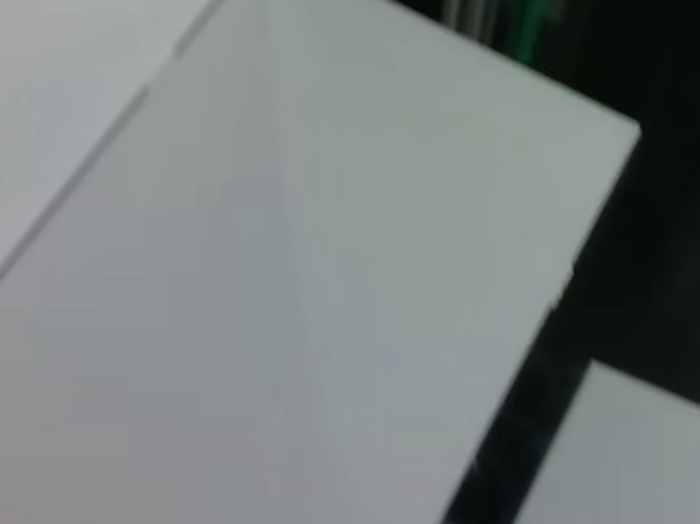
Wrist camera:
Operator: Is the spot at column 390, row 282 nearer to the point the photo was taken from than the spot at column 694, row 512? Answer yes or no.
Robot: yes
Operator: Given the spot at column 674, row 23 and the spot at column 462, row 295, return the one farther from the camera.
Robot: spot at column 674, row 23
Operator: Check: the spot at column 208, row 146 nearer than 60 centimetres to camera? Answer yes or no.
Robot: no
Operator: Distance between the spot at column 694, row 512 and the spot at column 674, row 23 please
Report lengths in cm. Roughly is fine.
Robot: 187
Operator: Of the spot at column 297, row 475 and the spot at column 556, row 114, which lies nearer to the camera?
Robot: spot at column 297, row 475
